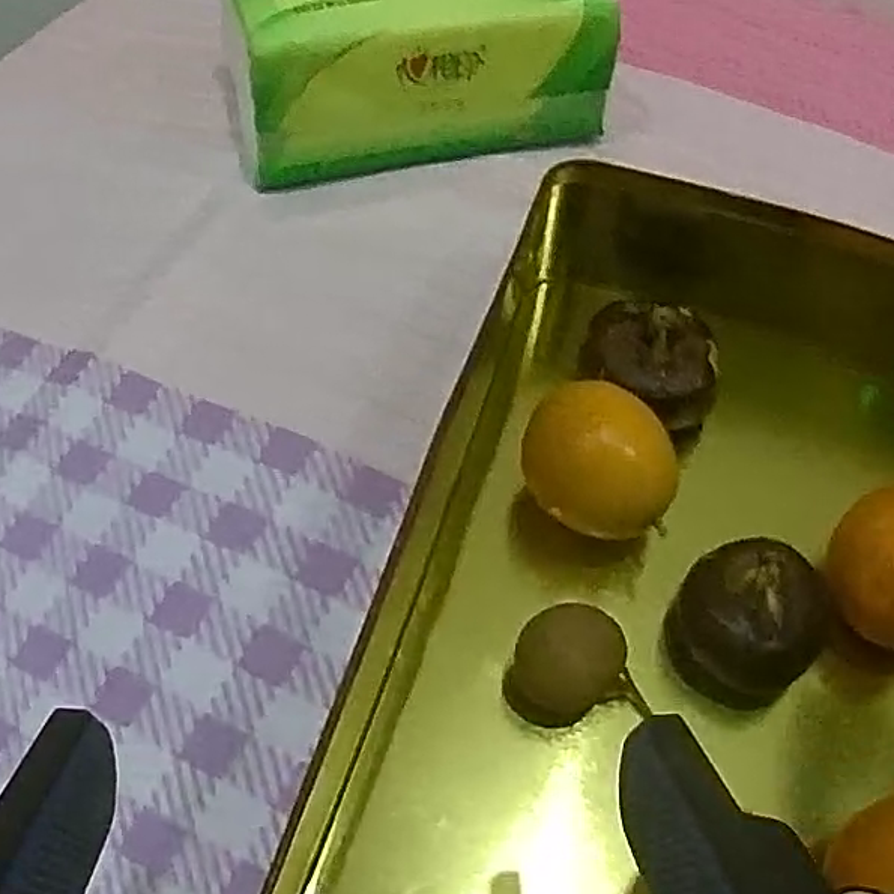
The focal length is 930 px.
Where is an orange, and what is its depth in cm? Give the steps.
Position in the image: (597, 459)
Edge pixels: (536, 409), (663, 512)
Span in pixels = sqrt((663 - 536)**2 + (512 - 409)**2) = 164 px
Actual span ~ 4.0 cm
Distance = focal length * actual span / span in pixels = 930 * 4.0 / 164 = 22.7 cm
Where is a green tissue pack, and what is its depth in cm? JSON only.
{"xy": [413, 44], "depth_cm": 29.8}
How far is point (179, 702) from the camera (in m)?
0.223
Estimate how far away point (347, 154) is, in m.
0.327
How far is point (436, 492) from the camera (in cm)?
19.9
